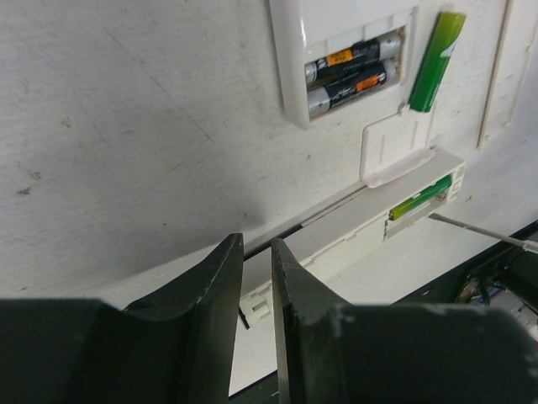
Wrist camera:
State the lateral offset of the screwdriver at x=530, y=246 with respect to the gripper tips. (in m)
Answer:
0.145 metres right.
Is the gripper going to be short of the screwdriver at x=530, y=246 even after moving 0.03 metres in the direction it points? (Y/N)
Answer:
N.
